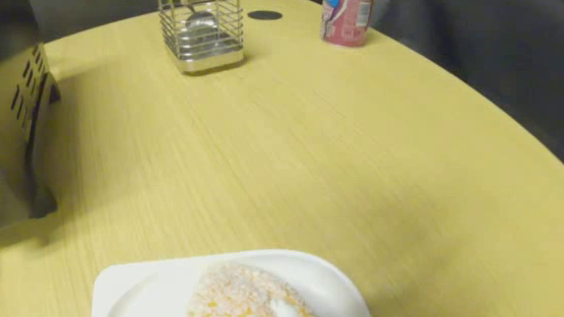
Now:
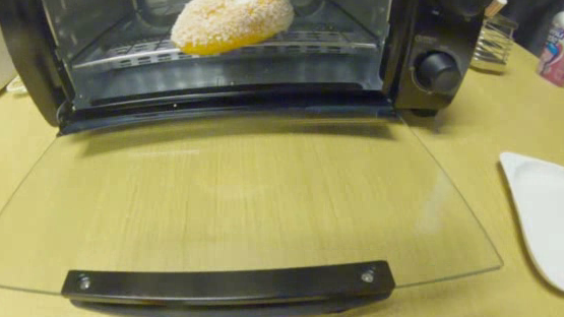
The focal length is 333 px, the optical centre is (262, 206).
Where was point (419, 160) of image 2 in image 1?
[4, 299]
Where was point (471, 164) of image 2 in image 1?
[69, 289]
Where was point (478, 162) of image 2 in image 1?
[82, 281]
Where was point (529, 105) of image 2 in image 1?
[259, 104]
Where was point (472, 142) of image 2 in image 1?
[86, 243]
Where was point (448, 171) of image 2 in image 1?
[35, 313]
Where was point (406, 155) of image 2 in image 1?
out of view
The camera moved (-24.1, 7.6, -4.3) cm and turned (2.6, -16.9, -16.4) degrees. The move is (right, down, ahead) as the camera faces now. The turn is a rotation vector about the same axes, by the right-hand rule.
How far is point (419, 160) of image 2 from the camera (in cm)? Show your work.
Same point in image 1: (4, 299)
Lens distortion: too large to triangulate
Depth ≈ 23.3 cm
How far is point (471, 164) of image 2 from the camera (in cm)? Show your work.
Same point in image 1: (69, 289)
Lens distortion: too large to triangulate
Depth ≈ 23.1 cm
